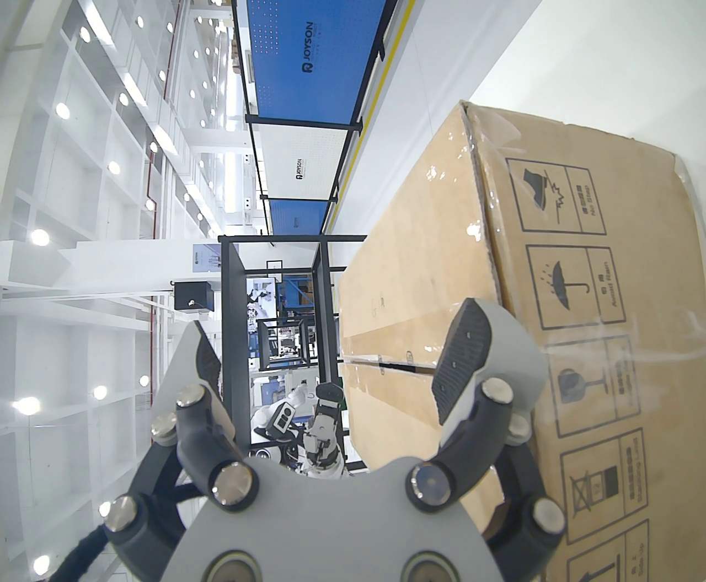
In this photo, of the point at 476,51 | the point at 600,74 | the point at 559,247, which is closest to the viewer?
the point at 559,247

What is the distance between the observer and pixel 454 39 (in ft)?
4.001

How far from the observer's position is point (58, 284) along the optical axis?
2.598 meters

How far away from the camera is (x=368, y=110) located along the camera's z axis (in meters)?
2.507

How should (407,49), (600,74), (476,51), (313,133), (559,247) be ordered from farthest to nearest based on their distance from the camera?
(313,133)
(407,49)
(476,51)
(600,74)
(559,247)

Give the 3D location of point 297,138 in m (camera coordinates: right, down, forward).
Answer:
(-0.485, -1.717, 2.756)

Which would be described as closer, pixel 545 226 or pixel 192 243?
pixel 545 226

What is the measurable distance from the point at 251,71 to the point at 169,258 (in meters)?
1.991

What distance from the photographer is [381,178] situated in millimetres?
2333

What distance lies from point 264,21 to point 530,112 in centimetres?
242.3

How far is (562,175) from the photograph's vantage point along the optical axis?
117 mm

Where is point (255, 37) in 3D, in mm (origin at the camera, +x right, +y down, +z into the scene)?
(-636, -1952, 1808)

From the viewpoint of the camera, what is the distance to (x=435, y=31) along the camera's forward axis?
4.463 feet

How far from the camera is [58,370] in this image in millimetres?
2674

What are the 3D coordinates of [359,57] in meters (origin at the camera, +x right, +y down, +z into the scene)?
(0.142, -1.981, 2.023)

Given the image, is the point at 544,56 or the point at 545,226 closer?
the point at 545,226

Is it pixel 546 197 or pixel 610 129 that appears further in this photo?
pixel 610 129

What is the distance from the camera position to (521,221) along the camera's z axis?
0.109m

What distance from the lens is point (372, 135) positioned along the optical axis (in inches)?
96.48

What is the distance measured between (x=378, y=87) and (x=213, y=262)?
2406mm

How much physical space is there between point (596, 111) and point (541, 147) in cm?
14.6

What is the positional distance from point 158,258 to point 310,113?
2.173 m

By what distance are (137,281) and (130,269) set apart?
140 millimetres
